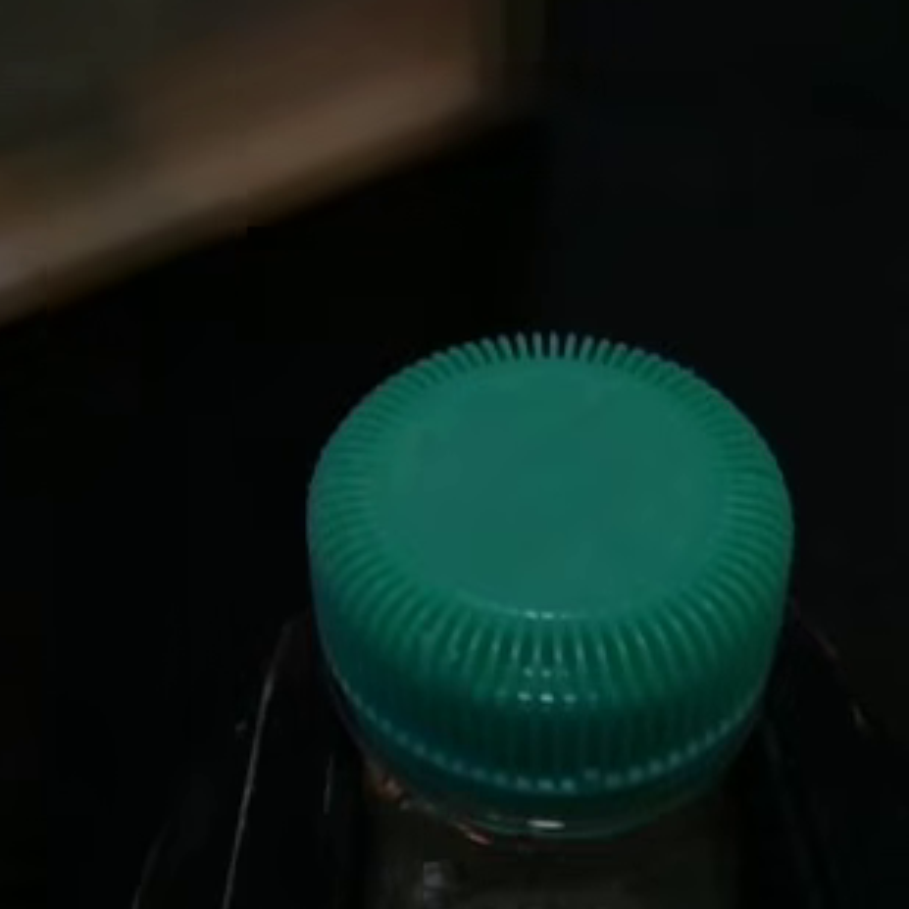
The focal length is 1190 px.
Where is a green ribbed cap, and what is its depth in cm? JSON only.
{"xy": [551, 522], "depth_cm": 7.1}
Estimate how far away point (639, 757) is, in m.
0.069
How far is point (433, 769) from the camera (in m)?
0.070
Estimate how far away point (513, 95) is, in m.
0.598
